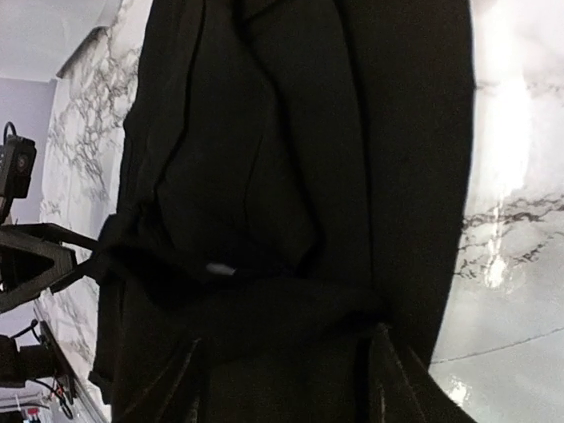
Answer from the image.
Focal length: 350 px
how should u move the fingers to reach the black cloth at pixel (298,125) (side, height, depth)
right: 1.0 cm, up: 4.2 cm, forward: 8.9 cm
